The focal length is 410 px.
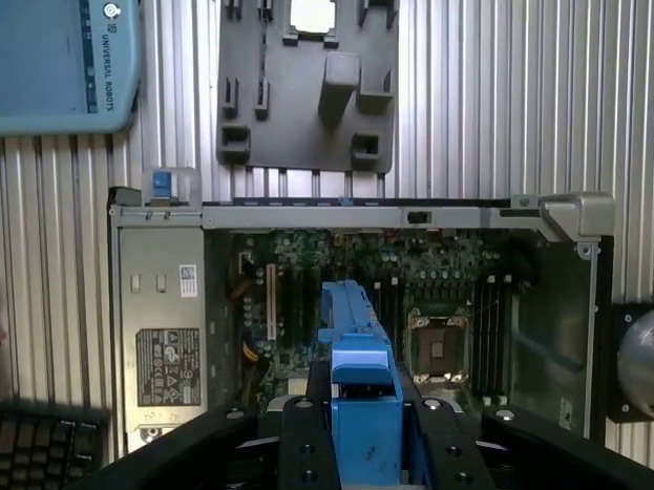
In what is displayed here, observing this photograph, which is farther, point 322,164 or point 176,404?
point 322,164

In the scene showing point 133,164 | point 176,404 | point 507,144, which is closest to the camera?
point 176,404

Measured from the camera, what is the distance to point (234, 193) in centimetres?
48.8

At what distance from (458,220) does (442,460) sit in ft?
0.90

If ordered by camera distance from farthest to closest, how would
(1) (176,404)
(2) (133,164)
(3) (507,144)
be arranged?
(3) (507,144) → (2) (133,164) → (1) (176,404)

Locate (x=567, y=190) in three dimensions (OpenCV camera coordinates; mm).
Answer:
(303, -69, 516)

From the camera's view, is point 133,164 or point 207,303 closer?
point 207,303

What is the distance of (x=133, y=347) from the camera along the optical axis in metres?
0.33

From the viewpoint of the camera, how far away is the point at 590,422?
35.3 cm

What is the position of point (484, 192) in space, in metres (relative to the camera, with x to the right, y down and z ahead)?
(0.194, -0.065, 0.509)

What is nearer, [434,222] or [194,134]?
[434,222]

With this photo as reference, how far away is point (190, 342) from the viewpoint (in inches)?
13.02

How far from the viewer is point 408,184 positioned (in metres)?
0.50

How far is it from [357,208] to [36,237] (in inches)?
15.73

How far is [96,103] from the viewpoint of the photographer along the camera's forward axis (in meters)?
0.44

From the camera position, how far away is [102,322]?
495mm

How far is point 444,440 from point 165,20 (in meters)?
0.53

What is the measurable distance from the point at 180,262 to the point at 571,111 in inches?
19.48

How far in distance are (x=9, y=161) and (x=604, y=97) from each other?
0.72 meters

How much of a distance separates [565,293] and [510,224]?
0.10m

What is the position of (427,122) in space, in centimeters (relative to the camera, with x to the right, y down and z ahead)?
(12.2, -14.9, 50.0)

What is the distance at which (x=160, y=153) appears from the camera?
47.7cm

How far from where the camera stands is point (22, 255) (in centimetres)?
48.4
